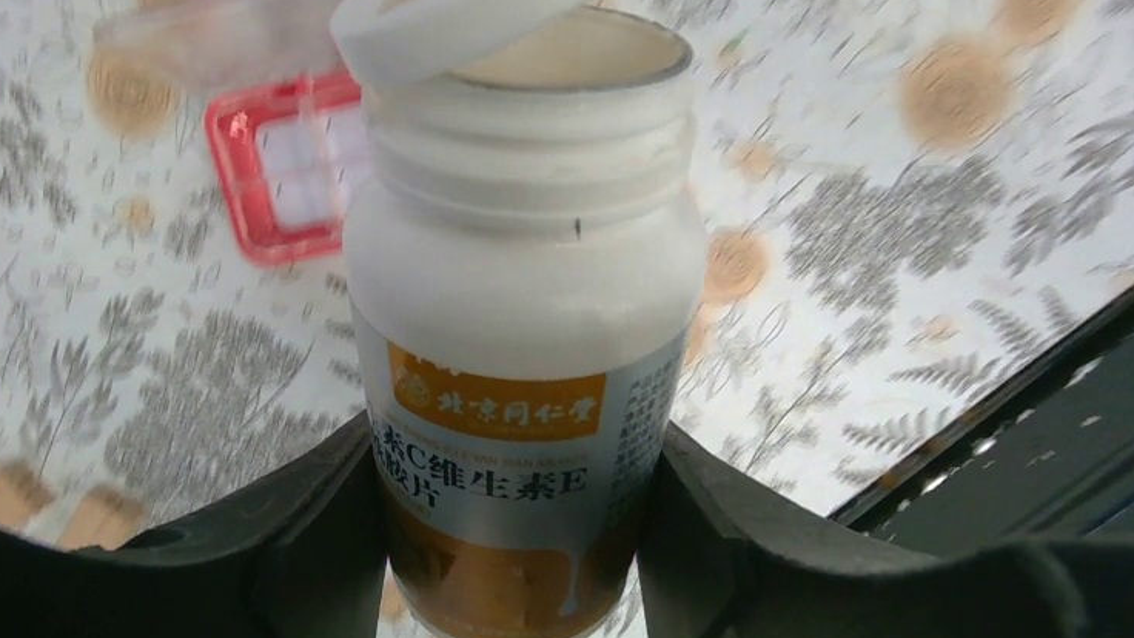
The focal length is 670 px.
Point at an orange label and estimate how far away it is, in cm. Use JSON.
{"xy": [479, 407], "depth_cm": 8.1}
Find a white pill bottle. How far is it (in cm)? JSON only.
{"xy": [526, 235], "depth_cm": 7.1}
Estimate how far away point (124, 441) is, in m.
0.300
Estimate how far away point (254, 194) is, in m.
0.264
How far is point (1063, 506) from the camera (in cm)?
28.5
